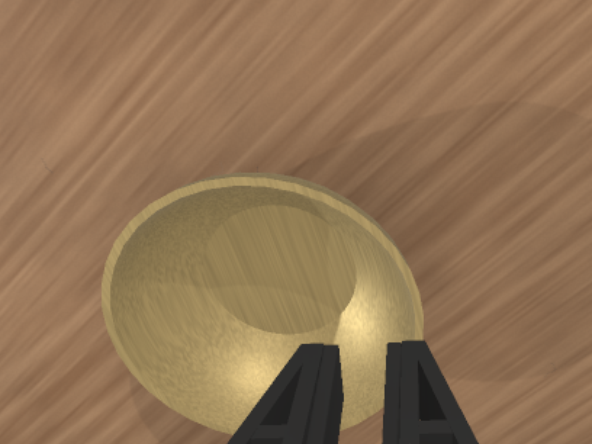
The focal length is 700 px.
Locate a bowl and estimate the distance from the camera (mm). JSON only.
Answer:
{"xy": [254, 293], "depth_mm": 291}

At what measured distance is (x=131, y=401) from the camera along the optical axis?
0.33 m

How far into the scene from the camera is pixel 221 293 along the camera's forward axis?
11.53 inches

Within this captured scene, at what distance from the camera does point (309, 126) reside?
25.8cm

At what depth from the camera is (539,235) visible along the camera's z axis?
263 millimetres

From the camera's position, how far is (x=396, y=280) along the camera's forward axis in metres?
0.26

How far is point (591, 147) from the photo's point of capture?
243mm
